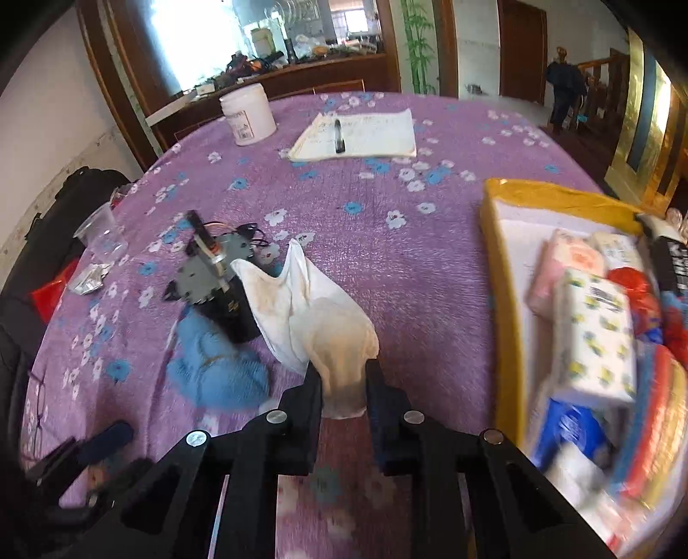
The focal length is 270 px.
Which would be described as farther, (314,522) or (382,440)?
(314,522)

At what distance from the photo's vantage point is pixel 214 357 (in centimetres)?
12.9

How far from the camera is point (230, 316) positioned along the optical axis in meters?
0.150

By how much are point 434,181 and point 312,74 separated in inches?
37.75

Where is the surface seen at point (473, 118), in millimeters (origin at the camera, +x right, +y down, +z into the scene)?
(249, -332, 360)

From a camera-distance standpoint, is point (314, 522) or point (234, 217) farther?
point (234, 217)

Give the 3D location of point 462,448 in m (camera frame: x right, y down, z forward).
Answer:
(0.036, 0.045, 0.063)

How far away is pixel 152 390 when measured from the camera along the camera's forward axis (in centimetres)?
16.4

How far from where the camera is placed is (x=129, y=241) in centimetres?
31.1

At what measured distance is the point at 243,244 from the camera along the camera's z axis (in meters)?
0.158

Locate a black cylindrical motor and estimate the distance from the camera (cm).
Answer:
(215,284), 13.9 cm

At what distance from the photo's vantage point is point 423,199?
0.770 ft

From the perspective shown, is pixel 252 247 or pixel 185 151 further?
pixel 185 151

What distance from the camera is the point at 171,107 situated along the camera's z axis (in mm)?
851

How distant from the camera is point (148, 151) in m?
1.129

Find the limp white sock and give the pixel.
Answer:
(318, 318)

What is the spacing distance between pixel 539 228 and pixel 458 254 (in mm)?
96

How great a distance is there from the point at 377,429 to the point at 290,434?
2.7 cm

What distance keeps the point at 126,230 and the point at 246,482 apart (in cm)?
47.6

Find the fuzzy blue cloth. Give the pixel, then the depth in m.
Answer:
(215, 370), 0.124 m
